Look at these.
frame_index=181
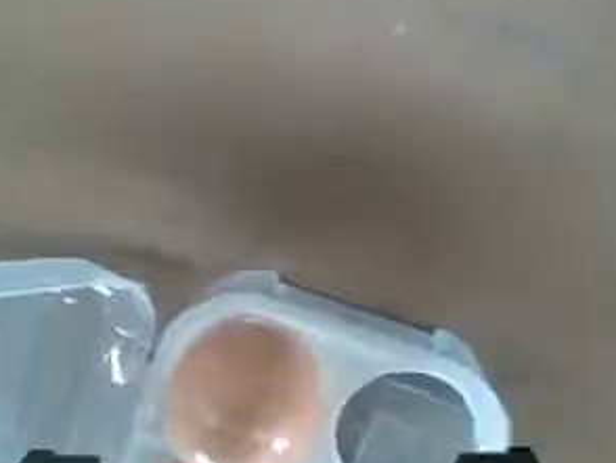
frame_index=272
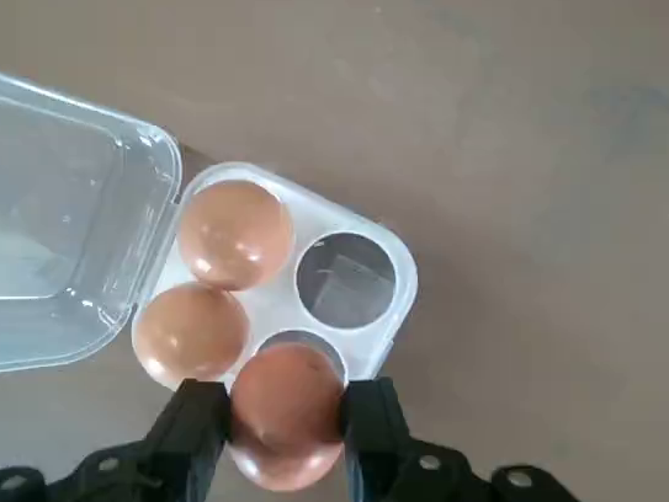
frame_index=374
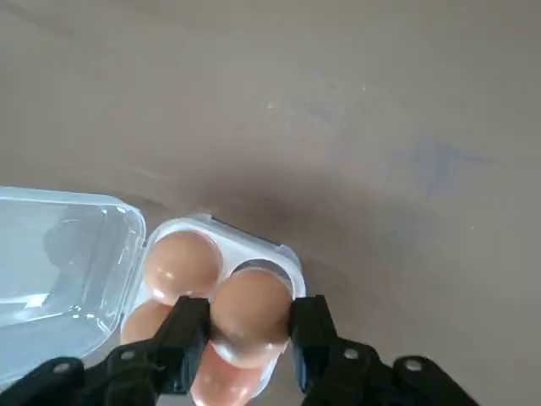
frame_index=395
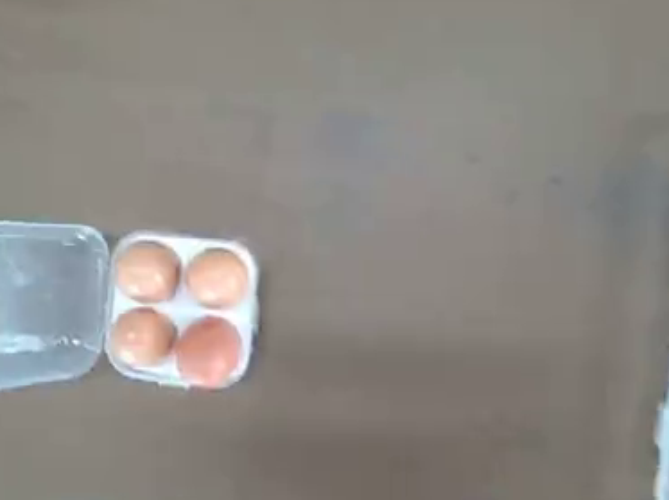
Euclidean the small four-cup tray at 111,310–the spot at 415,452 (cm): 24.3
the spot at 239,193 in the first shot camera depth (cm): 25.1
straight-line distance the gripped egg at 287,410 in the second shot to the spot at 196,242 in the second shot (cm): 7.1
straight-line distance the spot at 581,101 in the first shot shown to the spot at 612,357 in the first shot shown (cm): 8.1
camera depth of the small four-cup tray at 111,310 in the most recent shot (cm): 47.8
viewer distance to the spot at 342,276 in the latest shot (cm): 50.7
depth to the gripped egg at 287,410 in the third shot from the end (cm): 13.0
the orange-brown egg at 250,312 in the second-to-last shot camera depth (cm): 12.9
